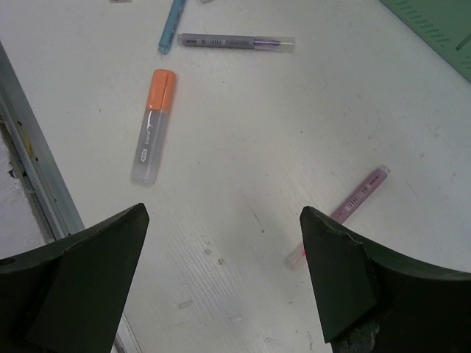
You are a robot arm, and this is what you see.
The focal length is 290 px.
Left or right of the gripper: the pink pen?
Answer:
right
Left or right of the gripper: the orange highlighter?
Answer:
left
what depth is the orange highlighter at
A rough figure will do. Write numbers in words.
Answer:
twenty-eight centimetres
